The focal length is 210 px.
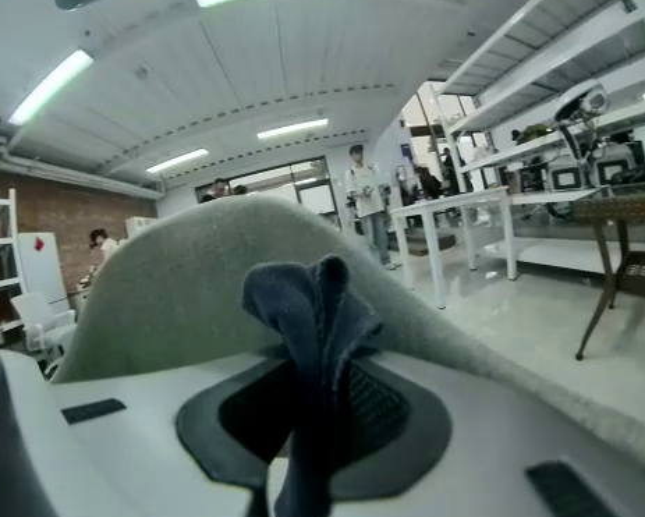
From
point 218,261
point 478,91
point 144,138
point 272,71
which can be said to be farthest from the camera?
point 144,138

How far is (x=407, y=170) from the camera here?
467.5 cm

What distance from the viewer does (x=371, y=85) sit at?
9.229 ft

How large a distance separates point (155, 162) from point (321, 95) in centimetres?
351.3

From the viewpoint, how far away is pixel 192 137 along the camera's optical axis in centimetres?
283.3

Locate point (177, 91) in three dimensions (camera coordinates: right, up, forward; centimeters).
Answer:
(-185.2, 210.6, 187.2)

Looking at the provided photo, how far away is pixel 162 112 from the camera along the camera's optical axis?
2131mm

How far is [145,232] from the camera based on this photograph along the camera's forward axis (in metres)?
0.178

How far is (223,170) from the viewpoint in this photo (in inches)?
174.06

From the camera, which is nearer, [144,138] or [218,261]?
[218,261]

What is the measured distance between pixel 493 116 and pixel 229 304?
2429 mm

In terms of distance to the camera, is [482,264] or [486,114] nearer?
[486,114]

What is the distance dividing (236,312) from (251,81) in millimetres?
3265

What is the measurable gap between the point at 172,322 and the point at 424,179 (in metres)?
5.604

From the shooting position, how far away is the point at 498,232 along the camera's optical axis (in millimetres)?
2113

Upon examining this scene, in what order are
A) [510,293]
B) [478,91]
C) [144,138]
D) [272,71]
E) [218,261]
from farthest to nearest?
[144,138] → [272,71] → [478,91] → [510,293] → [218,261]

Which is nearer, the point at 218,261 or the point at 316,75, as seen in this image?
the point at 218,261

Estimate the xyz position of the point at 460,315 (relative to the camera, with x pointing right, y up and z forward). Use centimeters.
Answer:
(95.2, -40.6, 130.0)

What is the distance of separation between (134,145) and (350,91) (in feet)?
12.603

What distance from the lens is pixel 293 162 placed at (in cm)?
462.3

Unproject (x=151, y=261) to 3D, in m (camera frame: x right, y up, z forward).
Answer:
(-0.165, -0.005, 0.169)

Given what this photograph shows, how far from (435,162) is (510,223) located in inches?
190.65

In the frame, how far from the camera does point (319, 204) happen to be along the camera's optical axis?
5006 mm
